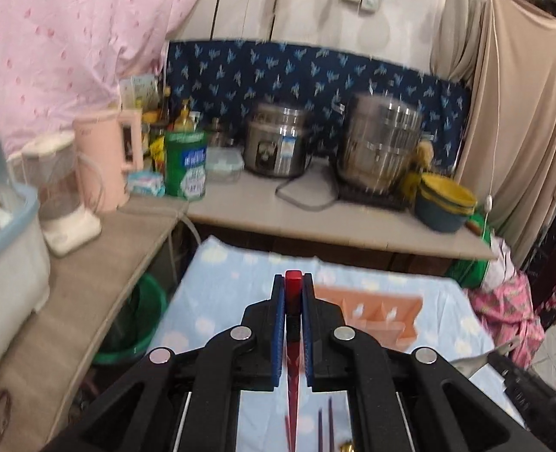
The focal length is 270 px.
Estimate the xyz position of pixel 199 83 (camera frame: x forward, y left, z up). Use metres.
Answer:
(1.051, 0.368, 0.644)

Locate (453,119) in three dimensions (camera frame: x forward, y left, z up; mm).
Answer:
(946, -803, 480)

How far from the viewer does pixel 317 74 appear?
0.983 meters

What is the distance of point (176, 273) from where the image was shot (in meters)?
0.801

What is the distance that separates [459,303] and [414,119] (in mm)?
582

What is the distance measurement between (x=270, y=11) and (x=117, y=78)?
742mm

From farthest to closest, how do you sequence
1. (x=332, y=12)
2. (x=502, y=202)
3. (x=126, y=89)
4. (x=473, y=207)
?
(x=502, y=202) > (x=332, y=12) > (x=126, y=89) > (x=473, y=207)

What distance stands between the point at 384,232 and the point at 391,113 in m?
0.371

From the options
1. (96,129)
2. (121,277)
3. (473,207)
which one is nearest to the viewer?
(121,277)

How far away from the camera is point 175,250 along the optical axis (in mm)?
778

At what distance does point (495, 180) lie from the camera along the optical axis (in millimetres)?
981

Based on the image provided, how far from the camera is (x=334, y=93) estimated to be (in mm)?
1022

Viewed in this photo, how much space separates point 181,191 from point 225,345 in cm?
69.9

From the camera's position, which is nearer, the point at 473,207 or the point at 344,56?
the point at 473,207

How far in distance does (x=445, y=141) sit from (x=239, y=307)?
3.629 feet

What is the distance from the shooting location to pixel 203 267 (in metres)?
0.548

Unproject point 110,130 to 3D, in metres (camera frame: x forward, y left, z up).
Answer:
(0.500, 0.395, 0.216)

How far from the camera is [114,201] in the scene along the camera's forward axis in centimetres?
58.9

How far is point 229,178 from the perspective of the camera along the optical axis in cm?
86.5

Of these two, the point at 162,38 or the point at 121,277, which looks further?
the point at 162,38

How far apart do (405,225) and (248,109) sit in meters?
0.824

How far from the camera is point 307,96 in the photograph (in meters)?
1.043

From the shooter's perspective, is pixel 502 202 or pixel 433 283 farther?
pixel 502 202
